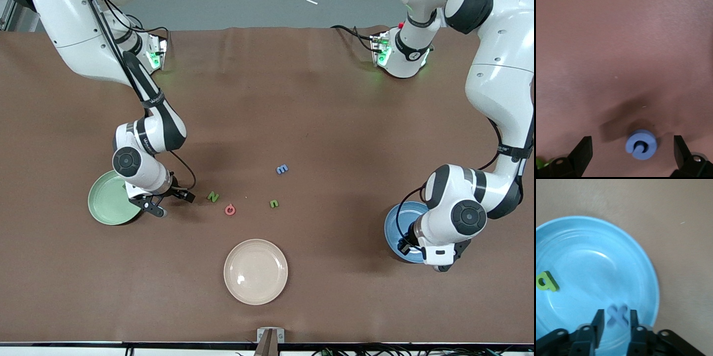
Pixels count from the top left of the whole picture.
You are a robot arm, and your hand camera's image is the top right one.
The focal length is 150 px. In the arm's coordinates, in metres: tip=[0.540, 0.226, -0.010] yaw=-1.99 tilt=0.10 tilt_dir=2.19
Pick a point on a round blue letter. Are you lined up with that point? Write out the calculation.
Round blue letter: at (640, 144)
Where the gripper would land: (632, 139)
Error right in the image ≈ 0.009 m
Error up in the image ≈ 0.001 m
Image right, in the arm's axes = (cos(yaw), sin(yaw)) = (cos(-1.99), sin(-1.99)) = (-0.407, -0.913)
Image up, in the arm's axes = (-sin(yaw), cos(yaw)) = (0.913, -0.407)
Move = error right · image right + error up · image up = 0.009 · (-0.407, -0.913) + 0.001 · (0.913, -0.407) = (-0.003, -0.009) m
Goal = tip + move = (0.540, 0.226) + (-0.003, -0.009) = (0.537, 0.217) m
Length of the move = √((-0.003)² + (-0.009)²) = 0.009 m
Lined up (within 0.02 m)? 0.009 < 0.02, so yes
